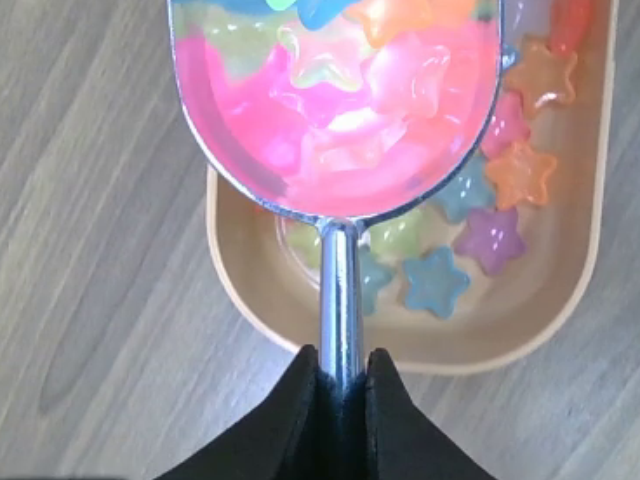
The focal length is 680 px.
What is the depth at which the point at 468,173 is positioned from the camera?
0.212m

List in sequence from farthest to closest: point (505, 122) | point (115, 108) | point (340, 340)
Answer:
1. point (115, 108)
2. point (505, 122)
3. point (340, 340)

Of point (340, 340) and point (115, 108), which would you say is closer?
point (340, 340)

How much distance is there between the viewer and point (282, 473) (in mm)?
82

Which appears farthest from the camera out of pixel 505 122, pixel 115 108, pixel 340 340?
pixel 115 108

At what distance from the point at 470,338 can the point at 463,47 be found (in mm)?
110

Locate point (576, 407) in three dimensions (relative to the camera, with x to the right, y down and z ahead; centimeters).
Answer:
(8.4, 5.5, 21.3)

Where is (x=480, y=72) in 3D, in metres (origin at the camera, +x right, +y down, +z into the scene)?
(0.031, -0.032, 0.131)

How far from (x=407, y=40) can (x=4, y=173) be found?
170 mm

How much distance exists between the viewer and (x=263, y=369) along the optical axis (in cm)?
23.3

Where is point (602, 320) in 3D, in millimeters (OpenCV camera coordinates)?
(90, 26, 209)

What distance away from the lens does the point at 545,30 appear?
0.205 m

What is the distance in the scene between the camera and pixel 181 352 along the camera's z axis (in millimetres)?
238

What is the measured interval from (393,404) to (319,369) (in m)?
0.024

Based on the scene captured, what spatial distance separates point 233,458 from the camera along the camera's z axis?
86mm

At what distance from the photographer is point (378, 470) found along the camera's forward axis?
0.081 meters

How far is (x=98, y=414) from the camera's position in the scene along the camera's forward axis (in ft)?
0.808

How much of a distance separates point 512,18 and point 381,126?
0.328ft

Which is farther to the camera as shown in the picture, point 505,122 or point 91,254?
point 91,254

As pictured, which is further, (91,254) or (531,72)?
(91,254)

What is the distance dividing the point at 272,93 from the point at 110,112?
0.120 metres

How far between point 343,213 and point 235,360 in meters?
0.118

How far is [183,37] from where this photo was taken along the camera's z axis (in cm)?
13.3
